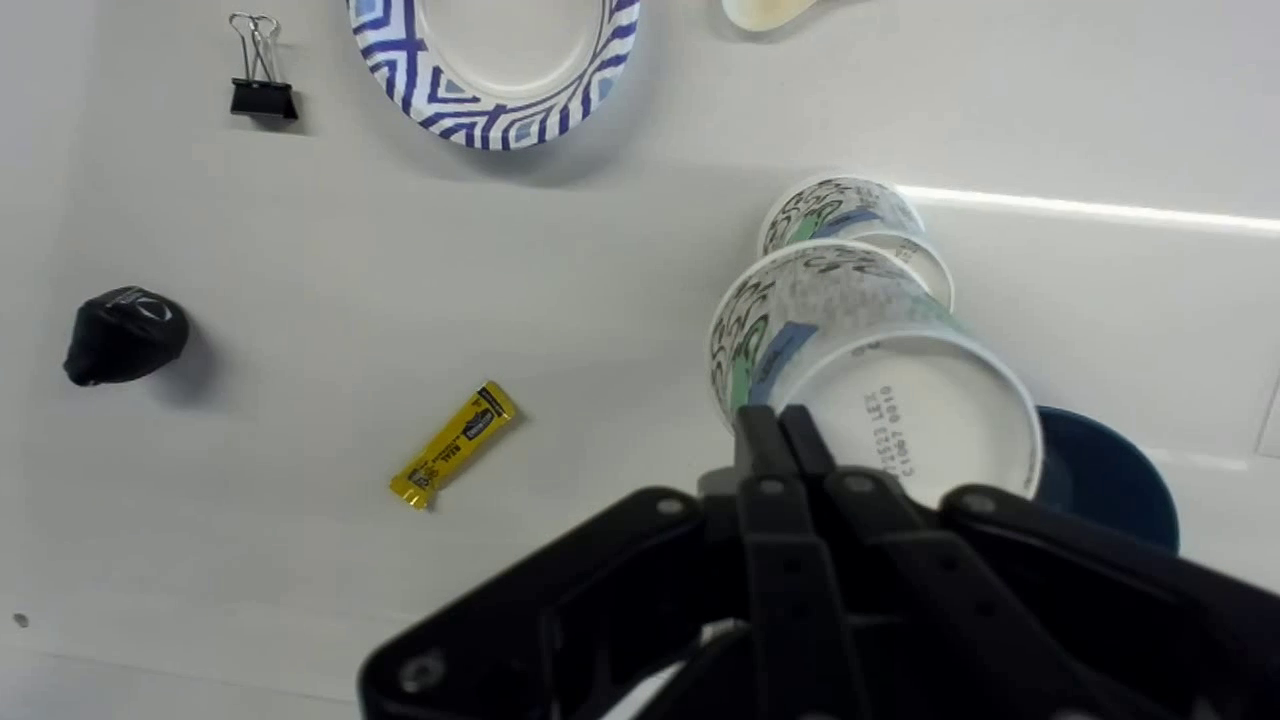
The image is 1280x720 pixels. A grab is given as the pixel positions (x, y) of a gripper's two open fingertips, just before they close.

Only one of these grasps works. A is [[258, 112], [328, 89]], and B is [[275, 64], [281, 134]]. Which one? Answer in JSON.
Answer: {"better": "B", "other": "finger_hits_object"}

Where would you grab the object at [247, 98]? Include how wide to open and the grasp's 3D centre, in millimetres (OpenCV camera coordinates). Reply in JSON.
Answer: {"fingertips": [[268, 60], [272, 134]], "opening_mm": 41, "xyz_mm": [-218, -156, 428]}

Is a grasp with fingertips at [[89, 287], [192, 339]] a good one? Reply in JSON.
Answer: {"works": true}

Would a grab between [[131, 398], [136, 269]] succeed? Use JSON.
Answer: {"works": true}

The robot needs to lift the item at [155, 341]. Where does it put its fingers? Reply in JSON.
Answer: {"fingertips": [[102, 277], [162, 386]]}

